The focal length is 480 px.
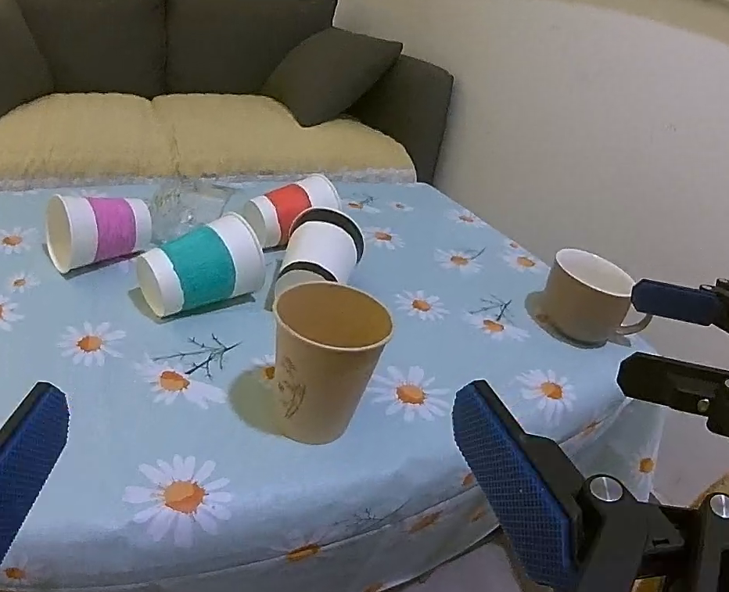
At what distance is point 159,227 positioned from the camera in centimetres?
43.5

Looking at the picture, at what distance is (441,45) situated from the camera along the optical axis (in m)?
1.137

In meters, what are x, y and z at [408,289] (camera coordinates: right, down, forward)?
(0.046, -0.006, 0.497)

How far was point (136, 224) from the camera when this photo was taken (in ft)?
1.357

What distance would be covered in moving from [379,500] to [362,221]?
403 mm

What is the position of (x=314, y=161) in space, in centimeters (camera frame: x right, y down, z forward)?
(-10.3, -29.0, 101.5)

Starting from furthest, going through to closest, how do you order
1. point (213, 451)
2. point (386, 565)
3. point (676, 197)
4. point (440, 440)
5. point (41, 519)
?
point (676, 197) > point (386, 565) > point (440, 440) > point (213, 451) > point (41, 519)

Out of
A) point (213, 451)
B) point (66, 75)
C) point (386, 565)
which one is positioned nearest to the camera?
point (213, 451)

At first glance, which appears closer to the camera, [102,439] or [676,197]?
[102,439]

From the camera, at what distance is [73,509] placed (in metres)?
0.207

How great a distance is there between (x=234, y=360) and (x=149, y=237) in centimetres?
17.4

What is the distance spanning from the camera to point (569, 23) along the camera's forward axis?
31.60 inches

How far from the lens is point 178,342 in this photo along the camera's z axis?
352mm

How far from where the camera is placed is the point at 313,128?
3.615ft

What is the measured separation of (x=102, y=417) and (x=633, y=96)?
916 mm

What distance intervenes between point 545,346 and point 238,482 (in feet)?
1.060

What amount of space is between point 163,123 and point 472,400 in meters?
1.075

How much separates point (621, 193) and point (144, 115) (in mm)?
1047

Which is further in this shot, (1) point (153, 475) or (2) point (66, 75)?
(2) point (66, 75)

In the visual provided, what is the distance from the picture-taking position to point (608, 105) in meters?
0.782

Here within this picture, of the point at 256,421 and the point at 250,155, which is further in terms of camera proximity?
the point at 250,155

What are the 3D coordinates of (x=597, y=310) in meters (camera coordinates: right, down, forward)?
(0.233, 0.019, 0.441)

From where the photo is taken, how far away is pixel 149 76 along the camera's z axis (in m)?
1.189
